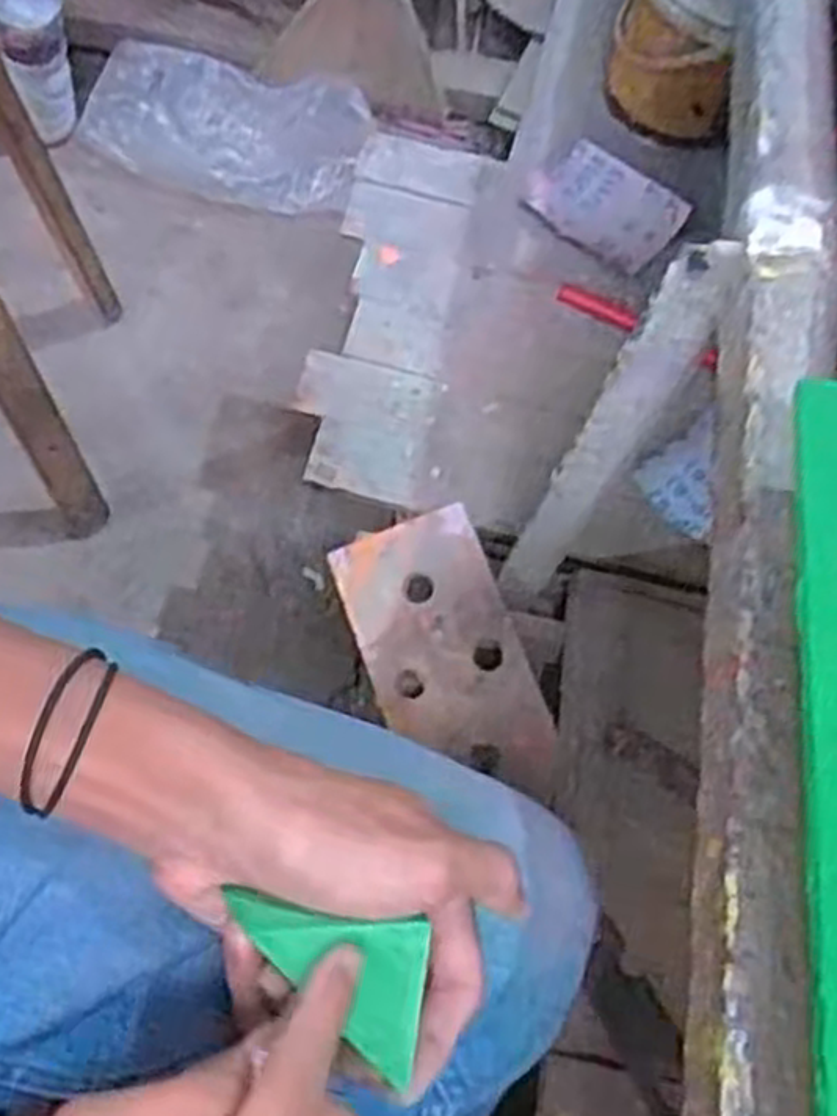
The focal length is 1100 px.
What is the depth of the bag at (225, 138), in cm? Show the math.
Edge pixels: (85, 102), (357, 162)
True span ~ 29.6 cm
Apparent span = sqrt((357 - 85)**2 + (162 - 102)**2) = 279 px
Distance = focal length * true span / apparent span = 1100 * 29.6 / 279 = 116.7 cm
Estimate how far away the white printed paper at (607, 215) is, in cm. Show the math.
Edge pixels: (535, 174), (662, 252)
True span ~ 10.9 cm
Apparent span = sqrt((662 - 535)**2 + (252 - 174)**2) = 149 px
Distance = focal length * true span / apparent span = 1100 * 10.9 / 149 = 80.5 cm
